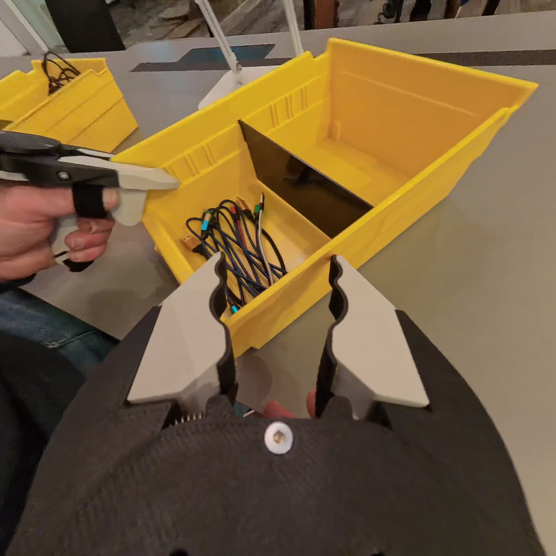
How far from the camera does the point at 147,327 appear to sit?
81mm

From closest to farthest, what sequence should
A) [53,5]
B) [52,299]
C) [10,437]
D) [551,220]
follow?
1. [10,437]
2. [551,220]
3. [52,299]
4. [53,5]

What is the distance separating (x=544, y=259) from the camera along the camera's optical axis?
0.208m

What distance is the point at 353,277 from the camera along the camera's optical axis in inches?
4.31

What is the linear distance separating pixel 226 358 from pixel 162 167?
9.53 inches

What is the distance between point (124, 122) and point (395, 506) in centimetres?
60.2

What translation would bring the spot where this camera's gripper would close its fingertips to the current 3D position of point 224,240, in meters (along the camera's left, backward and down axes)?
(0.062, -0.115, -0.028)

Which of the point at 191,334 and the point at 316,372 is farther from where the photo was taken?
the point at 316,372

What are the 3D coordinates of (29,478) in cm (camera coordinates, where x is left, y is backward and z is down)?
(17.9, -16.8, 14.5)

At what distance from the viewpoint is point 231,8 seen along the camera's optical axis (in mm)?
2994

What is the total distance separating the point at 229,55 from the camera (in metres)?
0.444

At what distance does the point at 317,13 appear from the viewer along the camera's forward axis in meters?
2.070

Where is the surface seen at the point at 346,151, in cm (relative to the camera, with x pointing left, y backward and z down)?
(-9.2, -31.4, -17.0)

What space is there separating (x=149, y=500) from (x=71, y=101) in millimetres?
530

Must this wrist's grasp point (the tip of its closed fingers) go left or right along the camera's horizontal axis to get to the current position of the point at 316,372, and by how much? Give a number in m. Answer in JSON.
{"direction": "right", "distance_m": 0.032}

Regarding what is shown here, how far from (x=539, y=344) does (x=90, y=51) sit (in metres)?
1.752

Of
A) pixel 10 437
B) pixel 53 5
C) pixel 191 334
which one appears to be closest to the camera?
pixel 191 334

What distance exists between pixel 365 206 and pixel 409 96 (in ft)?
0.492

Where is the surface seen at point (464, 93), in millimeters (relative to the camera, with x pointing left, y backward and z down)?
(-156, -195, -155)

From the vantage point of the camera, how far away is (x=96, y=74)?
14.67 inches

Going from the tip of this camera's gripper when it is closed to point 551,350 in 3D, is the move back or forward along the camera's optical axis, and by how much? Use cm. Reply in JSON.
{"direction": "forward", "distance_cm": 2.2}

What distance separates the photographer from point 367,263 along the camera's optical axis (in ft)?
0.774

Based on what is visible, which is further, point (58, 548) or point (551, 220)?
point (551, 220)

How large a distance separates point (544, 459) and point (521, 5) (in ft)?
10.782

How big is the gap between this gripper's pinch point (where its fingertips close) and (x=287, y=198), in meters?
0.145

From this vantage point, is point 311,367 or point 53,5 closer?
point 311,367

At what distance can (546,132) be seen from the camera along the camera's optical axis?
0.277 m
